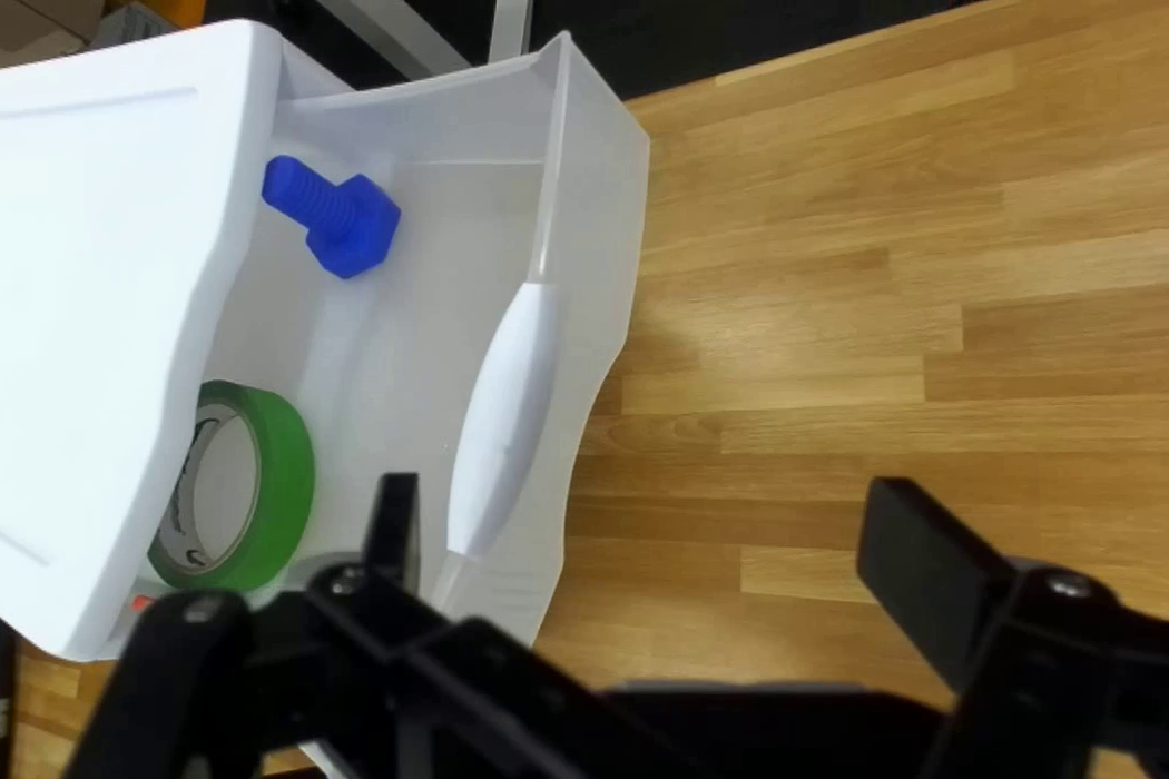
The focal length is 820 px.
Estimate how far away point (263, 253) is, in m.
0.407
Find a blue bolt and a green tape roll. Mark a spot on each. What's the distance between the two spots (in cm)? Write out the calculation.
Blue bolt: at (350, 228), depth ≈ 39.0 cm
Green tape roll: at (282, 489), depth ≈ 38.1 cm
Gap in the image plane ≈ 12.7 cm
Depth gap = 39.0 - 38.1 = 0.9 cm
Distance = √(gap in the image plane² + depth gap²) = √(12.7² + 0.9²) = 12.7 cm
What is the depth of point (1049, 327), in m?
0.424
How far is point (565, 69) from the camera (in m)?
0.274
